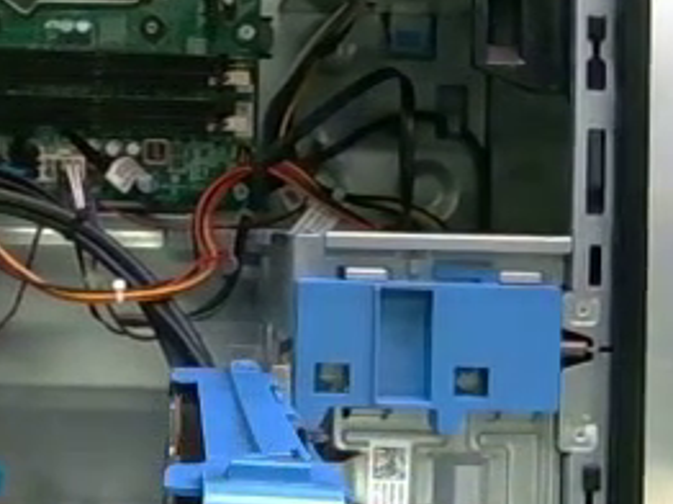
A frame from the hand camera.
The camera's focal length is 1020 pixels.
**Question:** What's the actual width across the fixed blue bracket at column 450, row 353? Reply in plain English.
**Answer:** Around 4cm, I'd say.

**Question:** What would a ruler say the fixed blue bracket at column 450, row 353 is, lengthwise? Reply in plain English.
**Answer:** Looks like 8cm.

